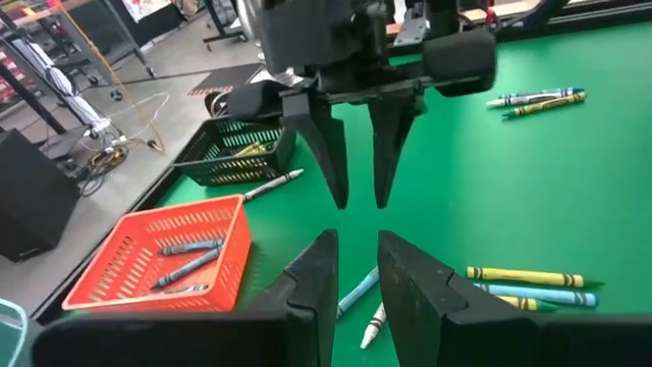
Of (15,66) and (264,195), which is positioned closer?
(264,195)

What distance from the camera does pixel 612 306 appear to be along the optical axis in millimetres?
222

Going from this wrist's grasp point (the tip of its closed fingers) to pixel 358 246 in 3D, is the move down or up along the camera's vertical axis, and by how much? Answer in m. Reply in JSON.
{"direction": "down", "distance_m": 0.039}

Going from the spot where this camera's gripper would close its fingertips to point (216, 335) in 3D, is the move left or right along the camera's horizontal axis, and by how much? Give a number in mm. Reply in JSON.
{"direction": "left", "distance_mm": 22}

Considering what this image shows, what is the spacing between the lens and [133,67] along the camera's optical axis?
14.274ft

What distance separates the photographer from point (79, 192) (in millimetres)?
2389

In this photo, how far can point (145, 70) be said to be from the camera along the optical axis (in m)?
4.202

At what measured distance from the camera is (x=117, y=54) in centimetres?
395.9

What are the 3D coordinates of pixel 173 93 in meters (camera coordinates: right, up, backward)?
(-1.601, 0.961, -3.385)

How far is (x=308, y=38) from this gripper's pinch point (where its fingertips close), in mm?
114

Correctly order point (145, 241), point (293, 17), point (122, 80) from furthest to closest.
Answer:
point (122, 80), point (145, 241), point (293, 17)

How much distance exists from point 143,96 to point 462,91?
13.319 feet

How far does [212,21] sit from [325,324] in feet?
18.825

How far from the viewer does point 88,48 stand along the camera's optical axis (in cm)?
347.2

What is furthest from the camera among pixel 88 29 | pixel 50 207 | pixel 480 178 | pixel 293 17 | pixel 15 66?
pixel 88 29

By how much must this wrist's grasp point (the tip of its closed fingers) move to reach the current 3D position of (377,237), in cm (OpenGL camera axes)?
(3.7, -3.0, -21.2)

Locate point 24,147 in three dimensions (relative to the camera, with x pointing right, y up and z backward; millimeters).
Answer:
(-1920, 247, -2063)

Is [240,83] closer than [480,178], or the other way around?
[480,178]

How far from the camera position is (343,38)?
0.173 m

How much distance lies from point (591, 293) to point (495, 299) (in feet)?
0.771

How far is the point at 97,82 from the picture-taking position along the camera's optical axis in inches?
165.89

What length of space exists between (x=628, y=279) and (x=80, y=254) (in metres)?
2.339

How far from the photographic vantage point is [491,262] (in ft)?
0.882

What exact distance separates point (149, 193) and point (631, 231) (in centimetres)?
53.8

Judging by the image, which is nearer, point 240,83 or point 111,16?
point 240,83

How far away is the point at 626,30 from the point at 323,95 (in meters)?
0.498

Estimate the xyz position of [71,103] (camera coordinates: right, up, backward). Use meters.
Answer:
(-2.299, 0.742, -2.918)
